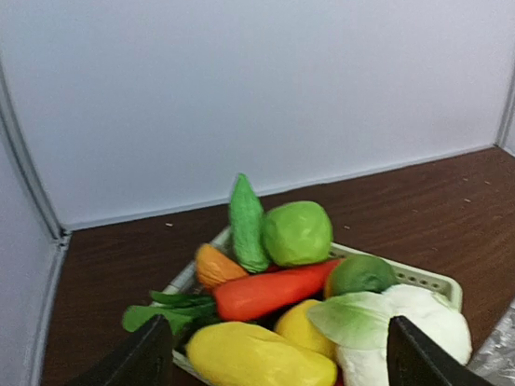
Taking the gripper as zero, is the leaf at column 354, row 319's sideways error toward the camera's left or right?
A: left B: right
B
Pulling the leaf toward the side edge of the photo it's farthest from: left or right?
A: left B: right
A
